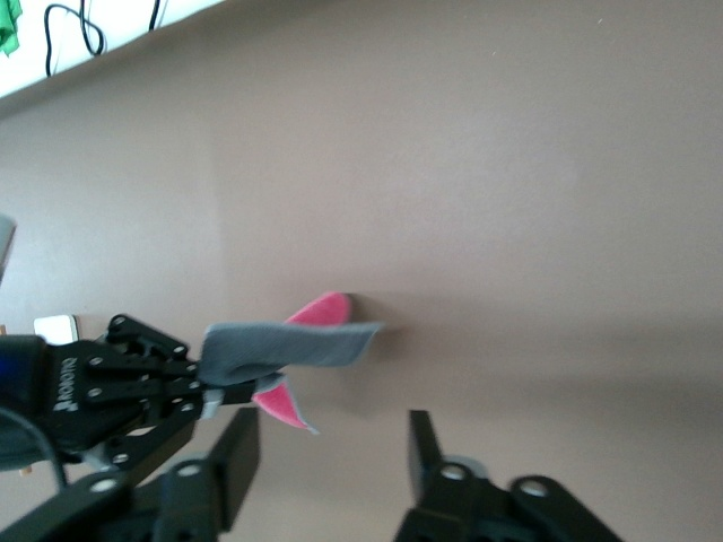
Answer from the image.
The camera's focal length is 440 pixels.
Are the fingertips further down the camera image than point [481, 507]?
No.
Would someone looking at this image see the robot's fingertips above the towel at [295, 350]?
No.
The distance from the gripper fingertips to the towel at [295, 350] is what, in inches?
The gap is 5.6 inches.
